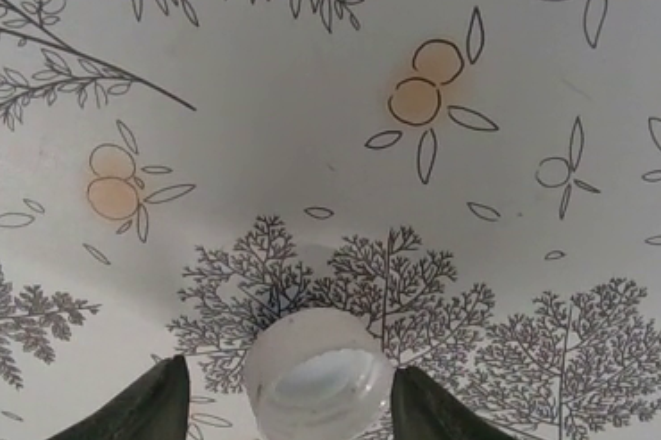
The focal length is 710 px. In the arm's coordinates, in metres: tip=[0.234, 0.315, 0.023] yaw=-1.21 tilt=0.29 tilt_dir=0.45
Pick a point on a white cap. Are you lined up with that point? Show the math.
White cap: at (315, 378)
Spot straight below the gripper: (288, 375)
Offset right in the image ~ 0.006 m
Offset up in the image ~ 0.001 m
Image right, in the arm's axes = (cos(yaw), sin(yaw)) = (cos(-1.21), sin(-1.21)) = (0.353, -0.936)
Image up, in the arm's axes = (-sin(yaw), cos(yaw)) = (0.936, 0.353)
Move = offset right * image right + offset up * image up = 0.006 * (0.353, -0.936) + 0.001 * (0.936, 0.353) = (0.003, -0.005) m
Goal = tip + move = (0.234, 0.315) + (0.003, -0.005) = (0.237, 0.310) m
Distance to move = sqrt(0.003**2 + (-0.005)**2) = 0.006 m
Lined up (within 0.02 m)? 0.006 < 0.02, so yes
